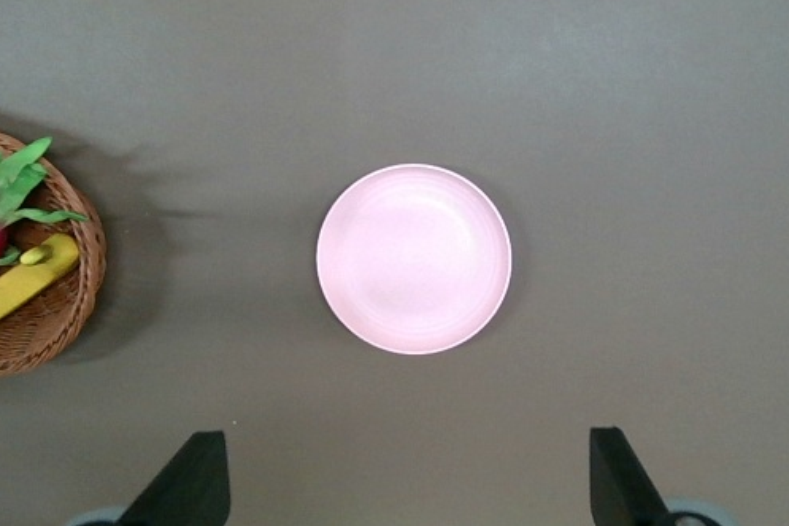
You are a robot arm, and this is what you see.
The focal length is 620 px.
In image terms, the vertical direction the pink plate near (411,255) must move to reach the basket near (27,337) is down.
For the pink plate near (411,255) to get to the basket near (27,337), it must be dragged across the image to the left.
